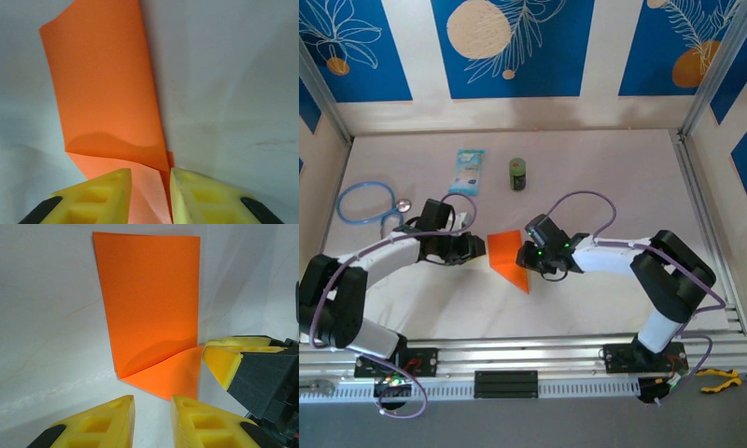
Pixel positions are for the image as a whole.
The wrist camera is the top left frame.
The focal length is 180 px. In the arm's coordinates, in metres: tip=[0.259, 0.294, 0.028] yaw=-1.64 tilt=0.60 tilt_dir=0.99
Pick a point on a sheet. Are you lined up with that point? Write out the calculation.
Sheet: at (103, 84)
Going straight down, the gripper lands at: (163, 166)
Error right in the image ≈ -0.045 m
Error up in the image ≈ 0.046 m
Image right, in the arm's axes = (cos(yaw), sin(yaw)) = (cos(-1.64), sin(-1.64)) = (-0.069, -0.998)
Image up, in the arm's axes = (-sin(yaw), cos(yaw)) = (0.998, -0.069)
Move = error right × image right + error up × image up = -0.045 × (-0.069, -0.998) + 0.046 × (0.998, -0.069) = (0.049, 0.042) m
Goal = tip + move = (0.259, 0.294) + (0.049, 0.042) = (0.308, 0.336) m
Distance to move = √(0.049² + 0.042²) = 0.065 m
Lined up (within 0.02 m)? 0.065 ≥ 0.02, so no
